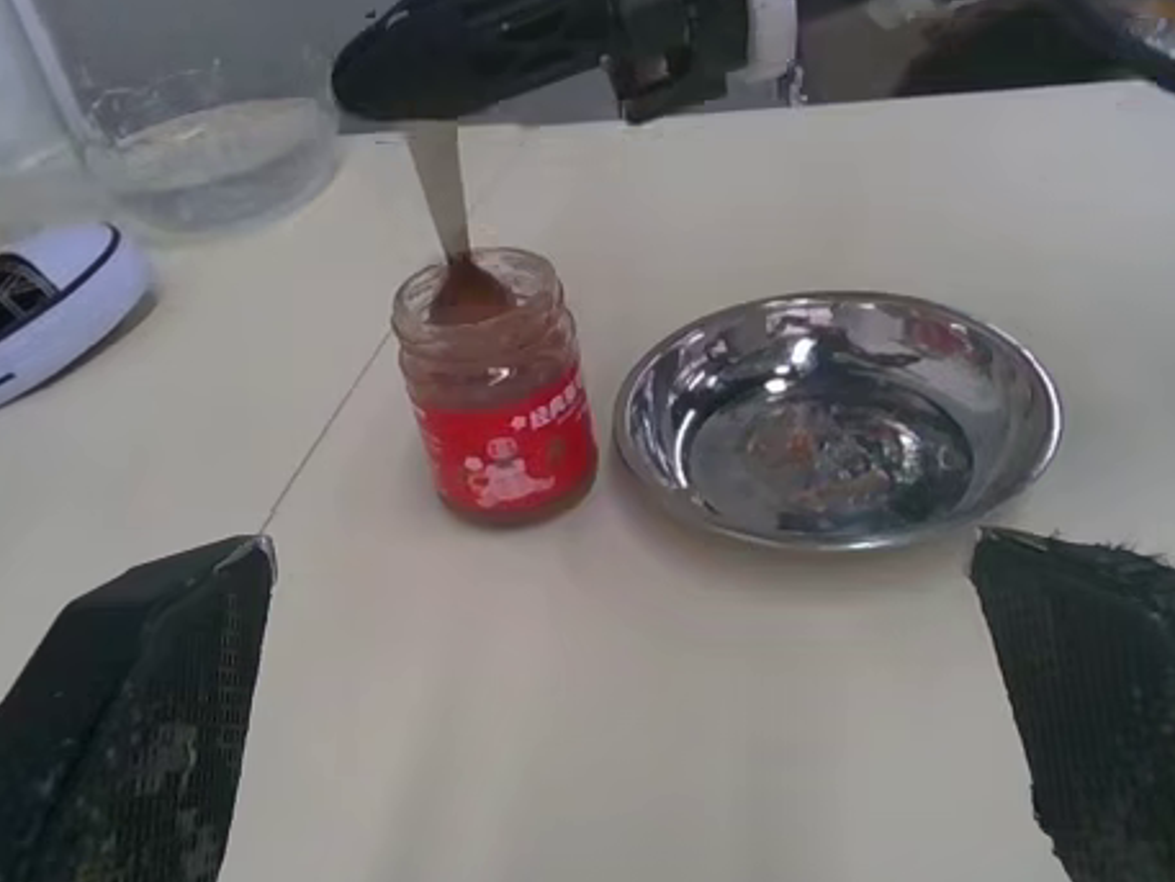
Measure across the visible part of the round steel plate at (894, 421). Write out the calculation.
True size: about 14.0 cm
Opposite edges: (613, 421), (1063, 421)
Size in pixels = 1063 - 613 = 450 px
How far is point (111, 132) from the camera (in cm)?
61.9
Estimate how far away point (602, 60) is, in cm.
25.1
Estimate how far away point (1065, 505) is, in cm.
31.0
